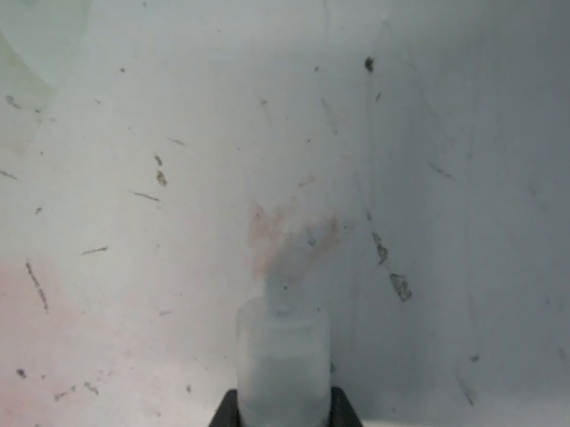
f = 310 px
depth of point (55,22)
98 millimetres
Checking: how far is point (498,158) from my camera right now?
89 millimetres
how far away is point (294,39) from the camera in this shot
92 millimetres
